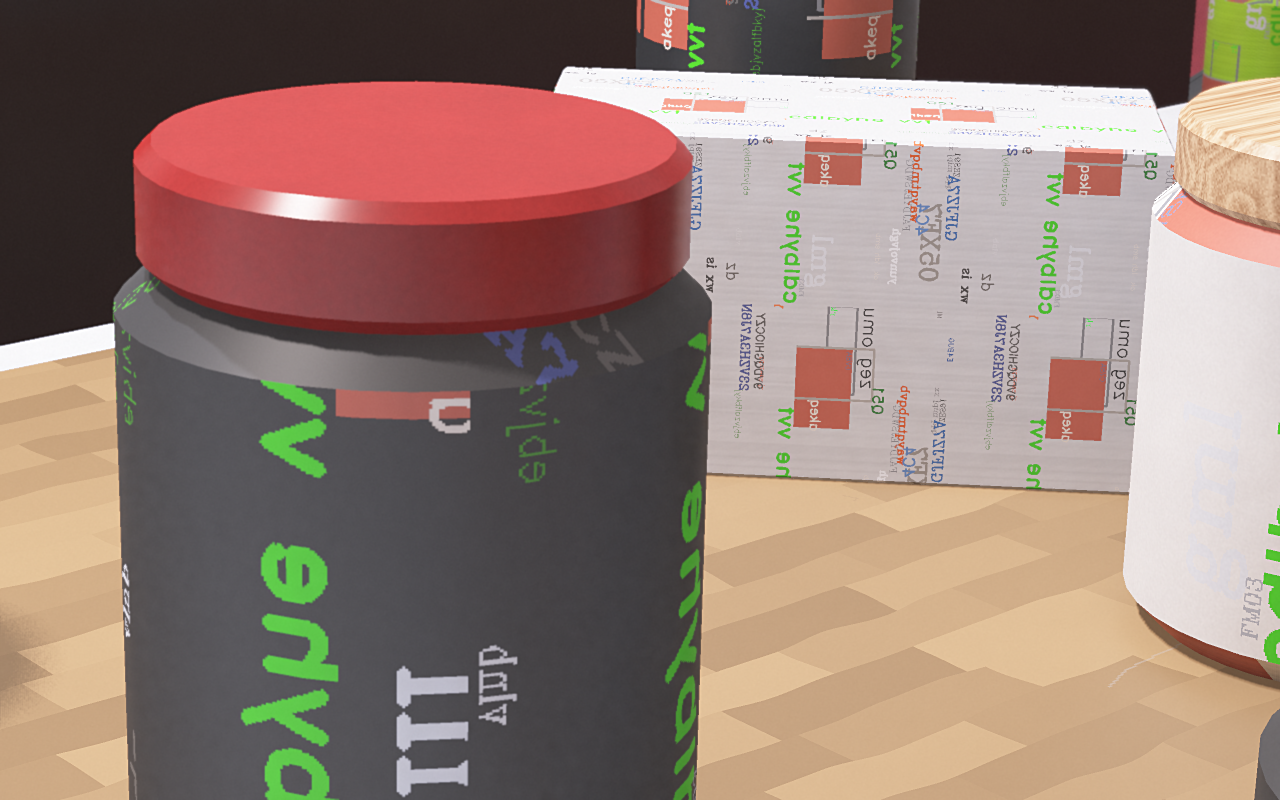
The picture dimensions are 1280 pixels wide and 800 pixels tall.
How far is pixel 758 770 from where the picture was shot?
1.671 ft

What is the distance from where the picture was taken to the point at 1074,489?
0.647 m

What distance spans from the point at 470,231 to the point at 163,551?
5.5 centimetres

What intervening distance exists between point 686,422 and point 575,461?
2.0 centimetres

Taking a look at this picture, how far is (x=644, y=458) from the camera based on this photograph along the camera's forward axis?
0.338 metres

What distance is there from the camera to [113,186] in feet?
3.625

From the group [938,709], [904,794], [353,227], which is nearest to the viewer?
[353,227]

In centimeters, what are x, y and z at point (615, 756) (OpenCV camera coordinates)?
(-0.3, 4.2, 34.6)

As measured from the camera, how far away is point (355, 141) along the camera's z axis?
346 mm

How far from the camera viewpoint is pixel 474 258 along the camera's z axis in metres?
0.321

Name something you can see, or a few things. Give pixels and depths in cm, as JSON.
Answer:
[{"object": "box", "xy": [915, 272], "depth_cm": 63.4}]

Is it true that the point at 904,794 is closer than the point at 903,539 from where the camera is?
Yes

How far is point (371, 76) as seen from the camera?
1.174 metres

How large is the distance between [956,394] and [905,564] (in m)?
0.054

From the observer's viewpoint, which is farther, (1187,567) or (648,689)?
(1187,567)

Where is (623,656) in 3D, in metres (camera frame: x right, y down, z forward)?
(-0.002, 0.030, 0.343)

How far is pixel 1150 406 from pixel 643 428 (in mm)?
244

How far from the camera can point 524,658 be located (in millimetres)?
335
